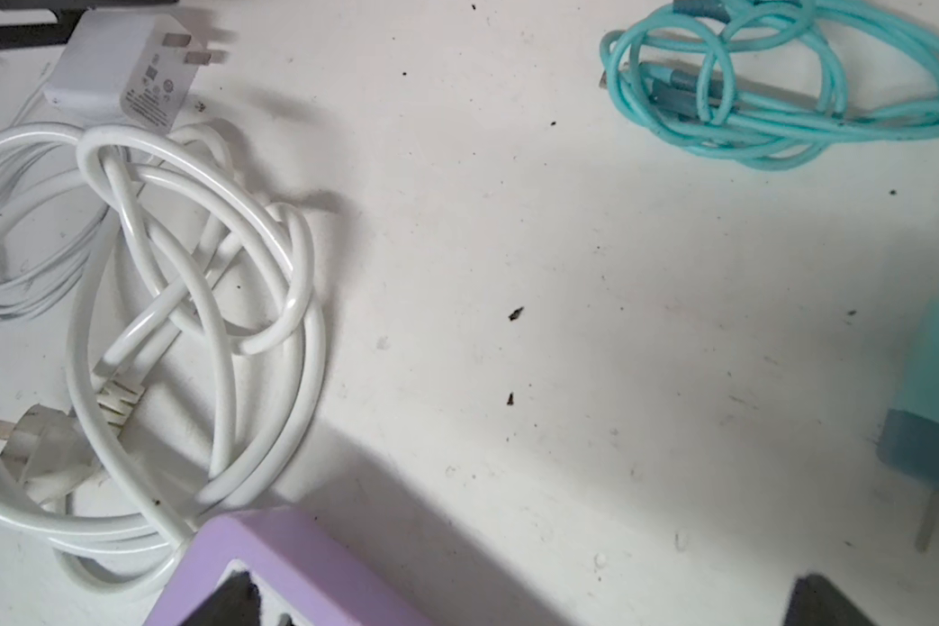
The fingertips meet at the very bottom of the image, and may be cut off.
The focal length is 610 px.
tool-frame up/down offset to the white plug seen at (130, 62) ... up 4.3 centimeters
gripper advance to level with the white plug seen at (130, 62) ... 20.3 centimeters
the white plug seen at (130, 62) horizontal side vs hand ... left
